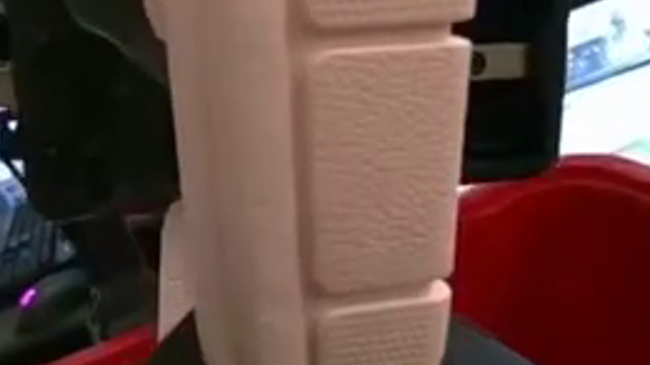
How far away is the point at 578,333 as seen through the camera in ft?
1.74

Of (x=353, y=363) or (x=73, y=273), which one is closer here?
(x=353, y=363)

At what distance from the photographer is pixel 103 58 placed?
0.19 meters

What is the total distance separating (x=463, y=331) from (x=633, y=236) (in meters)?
0.40

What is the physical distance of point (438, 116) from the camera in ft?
0.24

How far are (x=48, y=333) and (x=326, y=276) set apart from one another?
2.847 feet

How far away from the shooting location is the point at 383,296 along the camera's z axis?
7.7cm

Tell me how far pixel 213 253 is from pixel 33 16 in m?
0.13

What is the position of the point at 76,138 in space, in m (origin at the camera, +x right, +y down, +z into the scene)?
(-0.059, -0.010, 0.187)

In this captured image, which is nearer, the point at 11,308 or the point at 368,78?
the point at 368,78

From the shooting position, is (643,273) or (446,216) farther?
(643,273)

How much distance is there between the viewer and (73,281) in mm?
953

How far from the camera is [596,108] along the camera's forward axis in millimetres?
3689

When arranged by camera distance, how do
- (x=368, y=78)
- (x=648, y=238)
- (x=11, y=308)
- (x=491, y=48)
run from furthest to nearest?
(x=11, y=308) → (x=648, y=238) → (x=491, y=48) → (x=368, y=78)

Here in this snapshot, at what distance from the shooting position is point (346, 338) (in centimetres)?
7.7

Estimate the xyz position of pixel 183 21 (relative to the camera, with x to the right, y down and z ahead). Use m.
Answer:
(-0.012, -0.014, 0.068)

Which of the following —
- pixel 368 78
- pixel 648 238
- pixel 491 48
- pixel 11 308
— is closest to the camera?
pixel 368 78

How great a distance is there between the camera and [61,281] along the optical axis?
969 millimetres

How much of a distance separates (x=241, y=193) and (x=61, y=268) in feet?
3.29

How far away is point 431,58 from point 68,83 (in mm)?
134

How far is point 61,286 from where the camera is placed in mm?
961

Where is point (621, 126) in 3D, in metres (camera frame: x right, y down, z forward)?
(1.232, -0.235, 3.562)
